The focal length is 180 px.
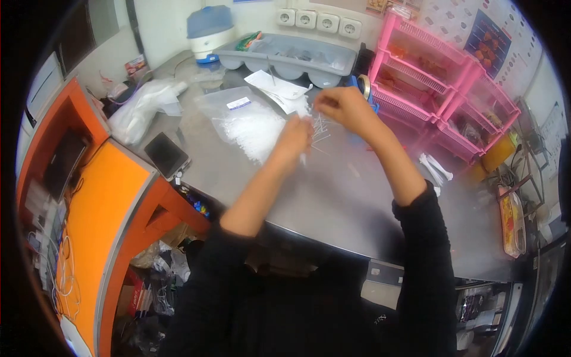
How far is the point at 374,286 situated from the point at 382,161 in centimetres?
114.7

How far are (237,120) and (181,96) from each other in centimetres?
29.4

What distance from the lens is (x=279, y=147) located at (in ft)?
0.89

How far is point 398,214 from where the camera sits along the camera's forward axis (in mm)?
281

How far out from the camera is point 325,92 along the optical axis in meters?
0.27

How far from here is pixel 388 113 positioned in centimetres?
57.1

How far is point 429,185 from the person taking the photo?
0.24 m

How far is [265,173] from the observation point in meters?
0.26

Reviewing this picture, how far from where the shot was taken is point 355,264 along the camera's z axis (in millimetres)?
665

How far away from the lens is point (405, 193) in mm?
247

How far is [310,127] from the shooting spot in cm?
32.0

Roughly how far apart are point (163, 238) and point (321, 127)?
0.83m

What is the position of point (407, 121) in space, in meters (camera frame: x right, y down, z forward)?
(0.419, -0.218, 0.566)

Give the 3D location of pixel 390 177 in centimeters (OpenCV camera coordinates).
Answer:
(15.1, -0.2, 26.2)

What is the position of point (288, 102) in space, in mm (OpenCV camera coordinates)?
(-18, -209, 465)
